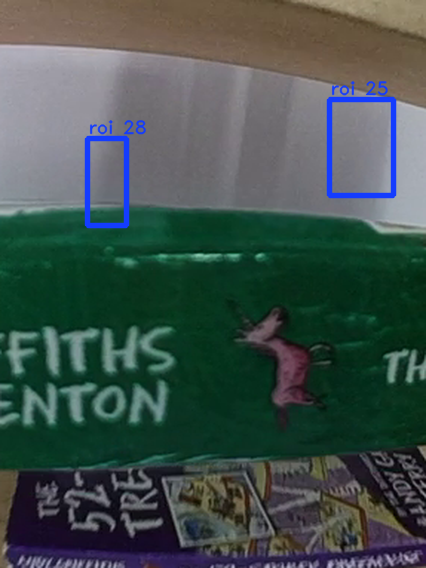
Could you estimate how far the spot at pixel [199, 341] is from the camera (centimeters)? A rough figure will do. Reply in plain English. Close to 5 centimetres.
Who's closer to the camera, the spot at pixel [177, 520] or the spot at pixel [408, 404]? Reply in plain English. That would be the spot at pixel [408, 404].
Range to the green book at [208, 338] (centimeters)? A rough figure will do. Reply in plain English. About 5 centimetres.
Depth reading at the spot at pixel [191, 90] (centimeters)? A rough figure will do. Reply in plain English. The depth is 46 centimetres.
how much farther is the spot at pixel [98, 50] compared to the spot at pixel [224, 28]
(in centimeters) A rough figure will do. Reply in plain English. The spot at pixel [98, 50] is 27 centimetres farther back.
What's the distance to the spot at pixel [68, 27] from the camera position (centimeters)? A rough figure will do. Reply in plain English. Maybe 19 centimetres.
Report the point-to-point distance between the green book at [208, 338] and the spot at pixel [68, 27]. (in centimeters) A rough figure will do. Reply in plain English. Somewhere around 19 centimetres.
